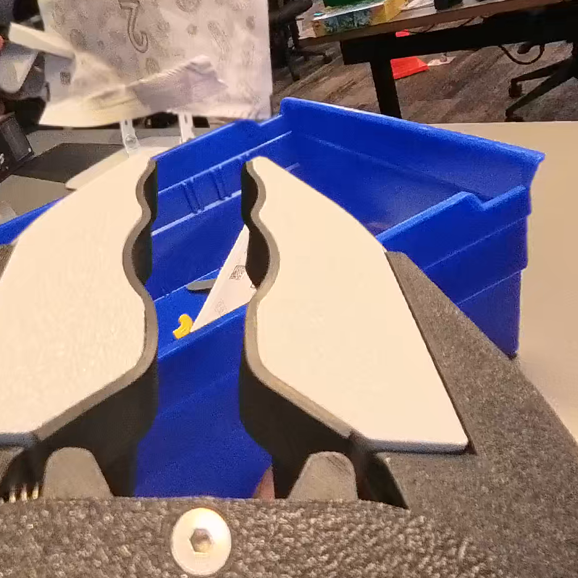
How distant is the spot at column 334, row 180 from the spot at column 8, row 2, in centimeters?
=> 65.5
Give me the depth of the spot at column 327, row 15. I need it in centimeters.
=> 163.7
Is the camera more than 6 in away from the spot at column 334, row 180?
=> yes
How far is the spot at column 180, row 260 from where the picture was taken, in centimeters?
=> 36.7
